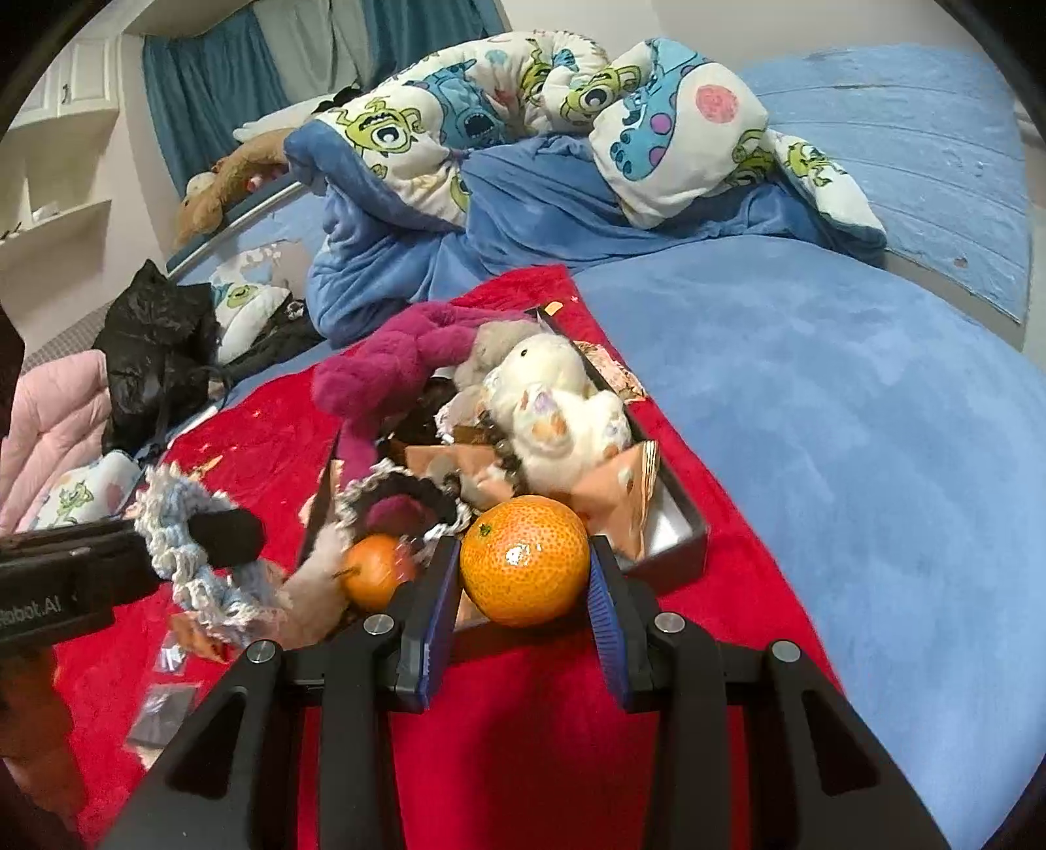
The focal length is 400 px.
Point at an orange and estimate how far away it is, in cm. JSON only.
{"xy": [524, 553], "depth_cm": 10.1}
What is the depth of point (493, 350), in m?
0.277
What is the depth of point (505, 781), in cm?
11.8
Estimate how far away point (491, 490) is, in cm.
21.5
